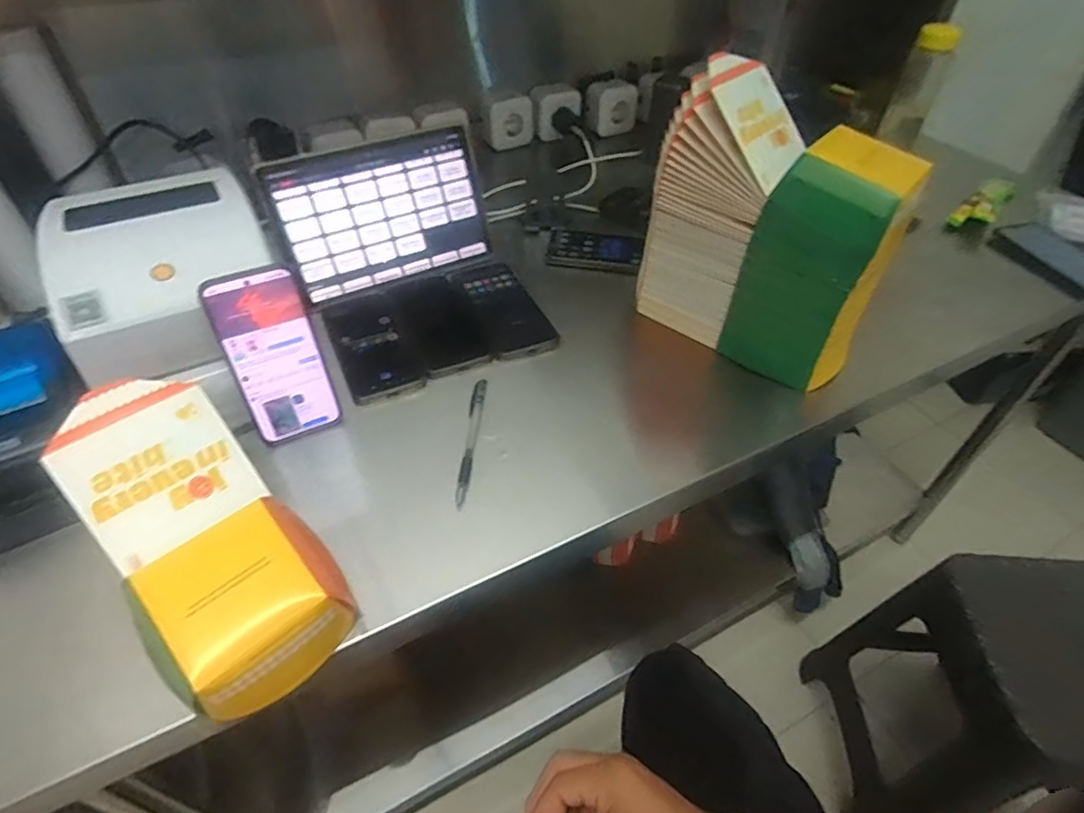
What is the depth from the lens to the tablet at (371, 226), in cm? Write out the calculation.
Edge pixels: (279, 229), (476, 174)
Actual size parallel to the image plane ≈ 25.0 cm
Apparent size = √((476 - 279)² + (229 - 174)²) = 205 px
Focal length ≈ 590 px
Depth = focal length × actual size / apparent size = 590 × 25.0 / 205 = 72.0 cm
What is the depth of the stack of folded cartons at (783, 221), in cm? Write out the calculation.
Edge pixels: (762, 63), (644, 317)
Actual size parallel to the image plane ≈ 29.2 cm
Apparent size = √((762 - 644)² + (317 - 63)²) = 280 px
Depth = focal length × actual size / apparent size = 590 × 29.2 / 280 = 61.5 cm
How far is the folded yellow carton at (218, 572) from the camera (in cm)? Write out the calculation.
Edge pixels: (97, 390), (297, 689)
Actual size parallel to the image plane ≈ 25.8 cm
Apparent size = √((297 - 97)² + (689 - 390)²) = 360 px
Depth = focal length × actual size / apparent size = 590 × 25.8 / 360 = 42.3 cm
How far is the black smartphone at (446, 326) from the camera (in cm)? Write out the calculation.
Edge pixels: (417, 279), (464, 369)
Actual size parallel to the image plane ≈ 12.0 cm
Apparent size = √((464 - 417)² + (369 - 279)²) = 102 px
Depth = focal length × actual size / apparent size = 590 × 12.0 / 102 = 69.4 cm
